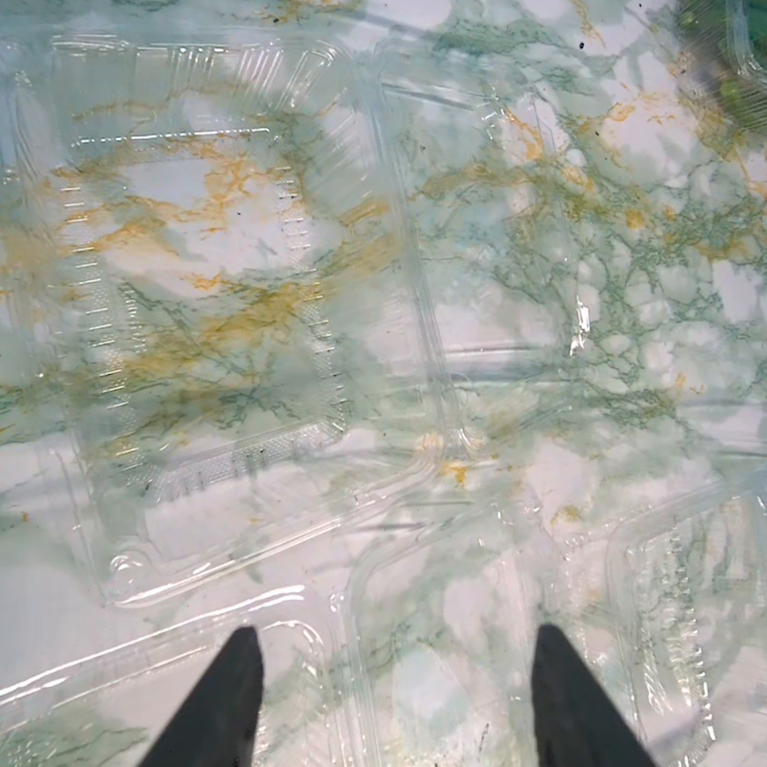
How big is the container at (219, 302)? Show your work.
True span ≈ 21.4 cm
Edges: (162, 38), (273, 553)
Apparent span = sqrt((273 - 162)^2 + (553 - 38)^2) = 527 px
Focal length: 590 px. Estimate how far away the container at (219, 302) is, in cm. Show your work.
Depth = focal length * true span / apparent span = 590 * 21.4 / 527 = 24.0 cm
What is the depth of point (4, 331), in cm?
21.7
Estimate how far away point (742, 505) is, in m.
0.389
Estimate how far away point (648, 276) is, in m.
0.380
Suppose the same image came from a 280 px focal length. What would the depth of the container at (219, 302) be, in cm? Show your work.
Depth = focal length * true span / apparent span = 280 * 21.4 / 527 = 11.4 cm
